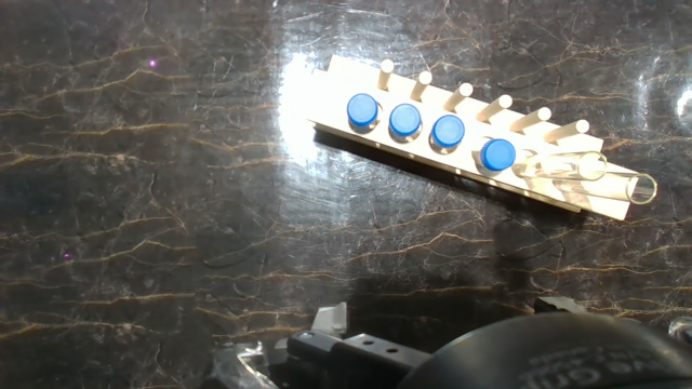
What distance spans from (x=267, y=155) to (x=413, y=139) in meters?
0.15

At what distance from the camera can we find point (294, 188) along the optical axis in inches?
16.68

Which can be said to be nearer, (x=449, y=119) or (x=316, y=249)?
(x=449, y=119)

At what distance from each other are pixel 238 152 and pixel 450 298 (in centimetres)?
22.3

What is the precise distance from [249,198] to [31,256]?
0.635 ft

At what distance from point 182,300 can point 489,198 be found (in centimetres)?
28.0

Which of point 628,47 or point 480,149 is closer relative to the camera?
point 480,149

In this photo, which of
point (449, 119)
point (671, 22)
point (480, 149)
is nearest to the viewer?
point (449, 119)

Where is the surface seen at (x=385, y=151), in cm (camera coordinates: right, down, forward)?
(2.8, -4.0, 42.2)

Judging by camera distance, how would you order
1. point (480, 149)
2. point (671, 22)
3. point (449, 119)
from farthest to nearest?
point (671, 22) > point (480, 149) > point (449, 119)

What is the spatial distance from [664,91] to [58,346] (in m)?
0.56

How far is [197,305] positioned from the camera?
0.43 m

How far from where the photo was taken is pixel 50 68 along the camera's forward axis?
42.1 centimetres

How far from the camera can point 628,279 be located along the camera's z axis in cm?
42.5

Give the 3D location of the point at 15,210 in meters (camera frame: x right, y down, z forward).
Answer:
(-0.291, 0.011, 0.423)

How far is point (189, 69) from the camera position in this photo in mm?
421

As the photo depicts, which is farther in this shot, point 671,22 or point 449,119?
point 671,22

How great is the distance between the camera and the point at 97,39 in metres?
0.42

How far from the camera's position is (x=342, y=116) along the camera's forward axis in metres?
0.34

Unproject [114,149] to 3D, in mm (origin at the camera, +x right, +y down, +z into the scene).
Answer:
(-206, -41, 423)

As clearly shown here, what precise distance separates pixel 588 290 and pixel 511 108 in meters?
0.17

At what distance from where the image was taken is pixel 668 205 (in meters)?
0.42

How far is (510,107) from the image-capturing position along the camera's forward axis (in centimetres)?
42.0
